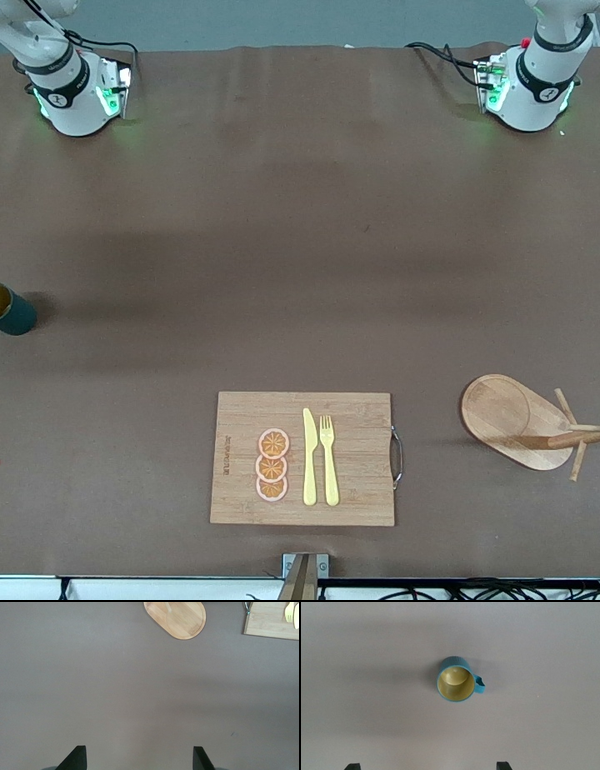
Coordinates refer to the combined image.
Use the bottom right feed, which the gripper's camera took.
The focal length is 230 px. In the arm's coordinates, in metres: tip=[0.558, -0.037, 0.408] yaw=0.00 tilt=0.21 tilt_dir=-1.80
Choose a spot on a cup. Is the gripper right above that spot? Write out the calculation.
Cup: at (458, 680)
Spot straight below the gripper: (446, 654)
Gap right in the picture ≈ 0.030 m
Gap up in the picture ≈ -0.065 m
Picture right, in the arm's axes = (cos(yaw), sin(yaw)) = (cos(0.00), sin(0.00)) = (1.000, 0.000)
Picture up, in the arm's axes = (-sin(yaw), cos(yaw)) = (0.000, 1.000)
Move = gap right × picture right + gap up × picture up = 0.030 × (1.000, 0.000) + (-0.065) × (0.000, 1.000) = (0.030, -0.065) m
Goal = tip + move = (0.558, -0.037) + (0.030, -0.065) = (0.588, -0.102) m
Length of the move = √(0.030² + (-0.065)²) = 0.072 m
Lined up (within 0.02 m)? 0.072 ≥ 0.02, so no
